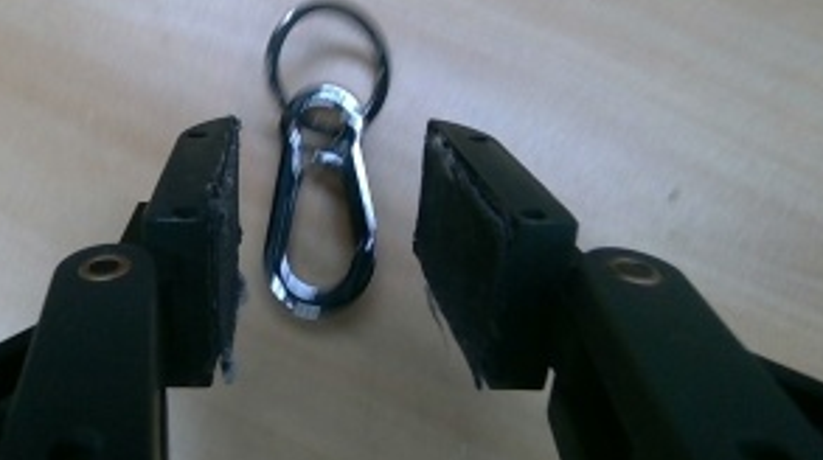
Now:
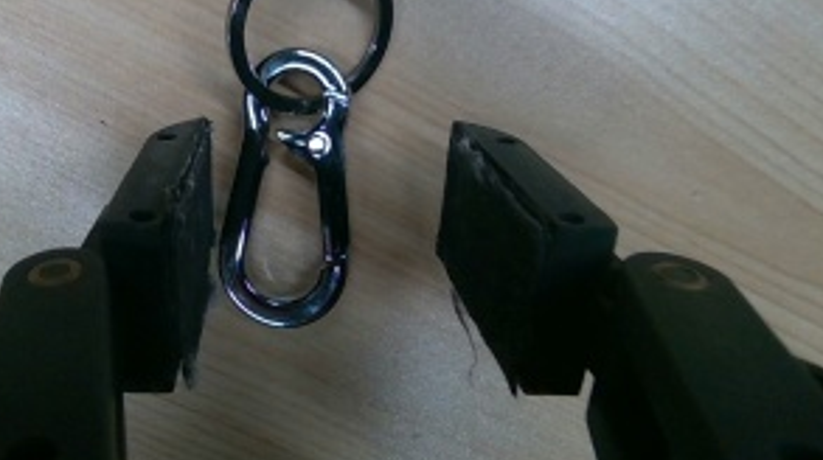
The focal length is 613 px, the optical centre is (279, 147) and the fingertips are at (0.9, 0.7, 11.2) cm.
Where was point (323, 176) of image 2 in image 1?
[347, 188]
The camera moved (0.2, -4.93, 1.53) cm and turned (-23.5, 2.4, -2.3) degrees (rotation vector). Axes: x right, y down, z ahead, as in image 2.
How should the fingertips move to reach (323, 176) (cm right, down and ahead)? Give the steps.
Match in image 1: (347, 188)
Lens distortion: small
Without the rotation = (347, 188) rotated by (23.5, -2.4, 2.3) degrees = (327, -69)
Shift in y = -69 - 176 = -245 px
Pixels from centre = -69 - 147 = -216 px
Depth = (focal length * move down - pixels from centre * move ahead) / shift = (613 * (-4.93) - (-216) * 1.53) / (-245) = (-3022.09 - (-330.48)) / (-245) = -2691.61 / (-245) = 11.0 cm
Right of the camera = (x - centre x) * depth / focal length = (323 - 279) * 11.0 / 613 = 0.8 cm
Down from the camera = (y - centre y) * depth / focal length = (176 - 147) * 11.0 / 613 = 0.5 cm
From the fingertips = (right, down, depth) - fingertips = (0.8, 0.5, 11.0) - (0.9, 0.7, 11.2) = (-0.1, -0.2, -0.2) cm
Would closing now pinch that exact spot? yes
